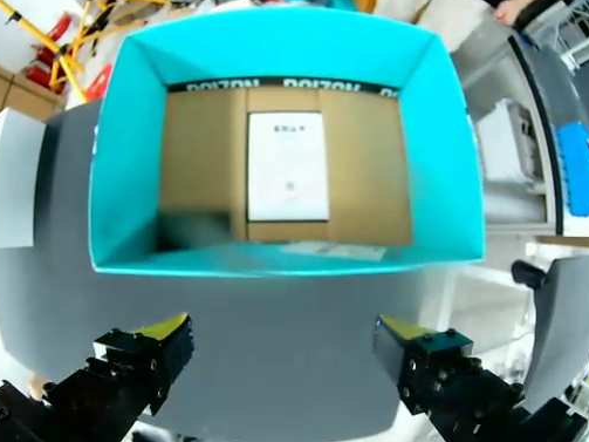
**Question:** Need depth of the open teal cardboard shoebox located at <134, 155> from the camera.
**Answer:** 26.1 centimetres.

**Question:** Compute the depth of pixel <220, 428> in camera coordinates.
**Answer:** 32.9 centimetres.

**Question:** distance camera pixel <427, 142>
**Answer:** 29.2 centimetres.

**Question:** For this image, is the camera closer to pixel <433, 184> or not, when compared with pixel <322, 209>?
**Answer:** Yes.

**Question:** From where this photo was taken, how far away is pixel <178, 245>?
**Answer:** 33.2 centimetres.

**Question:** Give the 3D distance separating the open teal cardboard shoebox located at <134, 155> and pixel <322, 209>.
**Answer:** 26.7 centimetres.

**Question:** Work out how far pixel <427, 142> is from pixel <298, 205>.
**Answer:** 20.5 centimetres.

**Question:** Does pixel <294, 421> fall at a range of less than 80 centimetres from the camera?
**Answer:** Yes.

